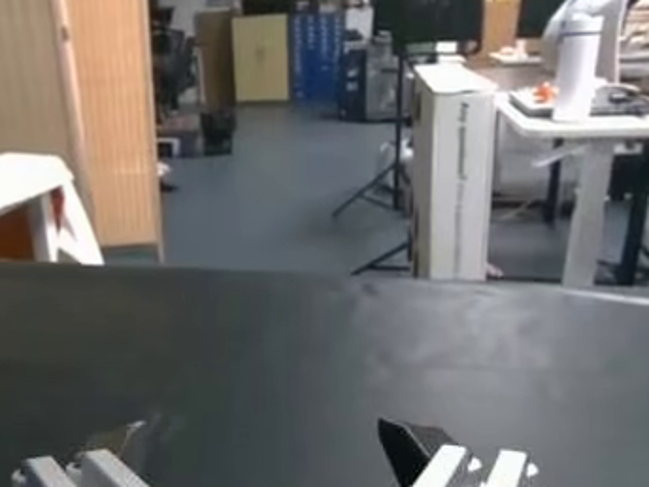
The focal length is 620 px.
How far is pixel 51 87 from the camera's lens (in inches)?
84.15

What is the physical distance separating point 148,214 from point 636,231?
1920mm

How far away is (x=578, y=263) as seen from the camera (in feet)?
4.87

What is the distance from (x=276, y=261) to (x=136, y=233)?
659 mm

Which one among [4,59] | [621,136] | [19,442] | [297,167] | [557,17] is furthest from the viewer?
[297,167]

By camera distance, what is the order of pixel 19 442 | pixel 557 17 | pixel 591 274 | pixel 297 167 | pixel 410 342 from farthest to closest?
1. pixel 297 167
2. pixel 557 17
3. pixel 591 274
4. pixel 410 342
5. pixel 19 442

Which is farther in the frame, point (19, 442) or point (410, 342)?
point (410, 342)

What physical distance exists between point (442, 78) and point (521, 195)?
2.27m

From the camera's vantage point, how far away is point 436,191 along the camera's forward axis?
128.4 cm

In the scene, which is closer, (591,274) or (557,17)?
(591,274)

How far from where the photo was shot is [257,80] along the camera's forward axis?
7455 mm

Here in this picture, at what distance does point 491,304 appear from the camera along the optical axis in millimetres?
546

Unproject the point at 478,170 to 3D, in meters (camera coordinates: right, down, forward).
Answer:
(0.288, -0.137, 1.259)

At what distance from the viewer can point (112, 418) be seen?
39.2cm

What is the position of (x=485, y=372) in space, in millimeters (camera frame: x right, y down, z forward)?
(111, 91, 448)

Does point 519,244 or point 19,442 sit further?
point 519,244

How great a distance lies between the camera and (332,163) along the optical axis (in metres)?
4.69

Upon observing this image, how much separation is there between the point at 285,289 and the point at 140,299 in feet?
0.45

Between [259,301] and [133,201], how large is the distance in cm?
233.4

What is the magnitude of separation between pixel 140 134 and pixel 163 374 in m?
2.34

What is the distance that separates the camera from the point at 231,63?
733.8cm

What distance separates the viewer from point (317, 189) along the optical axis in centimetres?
403.1

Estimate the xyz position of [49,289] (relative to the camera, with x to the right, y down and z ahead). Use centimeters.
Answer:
(-27.2, 4.5, 58.3)
